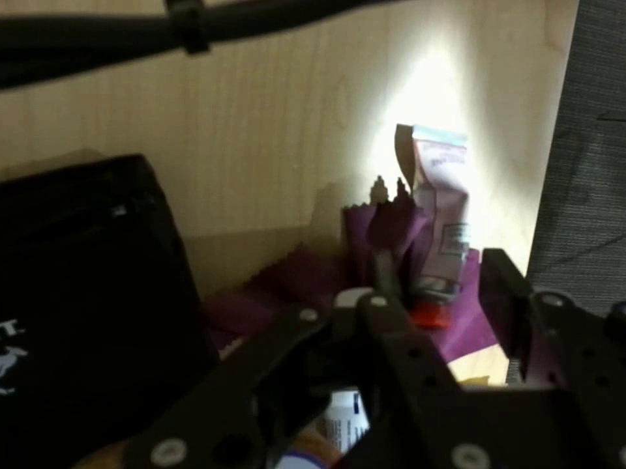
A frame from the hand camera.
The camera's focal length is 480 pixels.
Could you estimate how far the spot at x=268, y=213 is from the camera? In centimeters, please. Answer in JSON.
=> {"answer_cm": 19.3}
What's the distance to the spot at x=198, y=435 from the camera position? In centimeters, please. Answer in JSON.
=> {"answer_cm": 8.4}
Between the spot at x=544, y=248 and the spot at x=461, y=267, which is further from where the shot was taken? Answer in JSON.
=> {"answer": "spot at x=544, y=248"}
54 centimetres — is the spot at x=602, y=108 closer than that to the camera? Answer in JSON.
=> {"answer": false}
